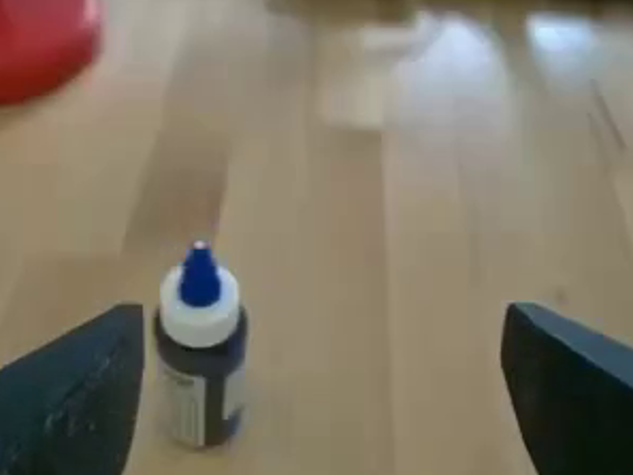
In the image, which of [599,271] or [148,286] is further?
[599,271]

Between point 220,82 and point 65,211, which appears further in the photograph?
point 220,82

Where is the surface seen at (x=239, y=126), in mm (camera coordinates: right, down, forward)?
(-49, -71, 434)

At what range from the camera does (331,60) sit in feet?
1.605

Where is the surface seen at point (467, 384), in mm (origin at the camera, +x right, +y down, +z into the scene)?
(70, 69, 333)

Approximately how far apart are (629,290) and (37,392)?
1.198 ft

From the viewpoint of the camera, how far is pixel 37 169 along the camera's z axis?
393 millimetres

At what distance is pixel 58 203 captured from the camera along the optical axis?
0.378m

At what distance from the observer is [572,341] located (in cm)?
9.0

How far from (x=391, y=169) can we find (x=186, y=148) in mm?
125

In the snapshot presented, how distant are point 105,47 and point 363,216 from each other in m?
0.227

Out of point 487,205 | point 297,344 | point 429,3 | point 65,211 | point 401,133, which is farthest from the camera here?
point 429,3

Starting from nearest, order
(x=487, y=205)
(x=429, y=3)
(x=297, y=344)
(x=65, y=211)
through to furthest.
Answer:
(x=297, y=344) < (x=65, y=211) < (x=487, y=205) < (x=429, y=3)

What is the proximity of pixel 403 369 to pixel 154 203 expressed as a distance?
0.165m

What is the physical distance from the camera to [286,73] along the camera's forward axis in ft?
1.559

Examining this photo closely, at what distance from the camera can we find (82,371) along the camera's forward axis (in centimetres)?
7.9

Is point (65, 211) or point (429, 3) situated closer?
point (65, 211)

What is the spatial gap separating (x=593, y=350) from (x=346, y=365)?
24.9 centimetres

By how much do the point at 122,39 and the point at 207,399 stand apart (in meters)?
0.316

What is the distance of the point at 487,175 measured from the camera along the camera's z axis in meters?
0.428

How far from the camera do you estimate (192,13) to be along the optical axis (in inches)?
20.16

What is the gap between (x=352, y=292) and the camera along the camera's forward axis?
14.16 inches

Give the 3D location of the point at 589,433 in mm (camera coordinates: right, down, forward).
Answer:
(32, 23, 83)
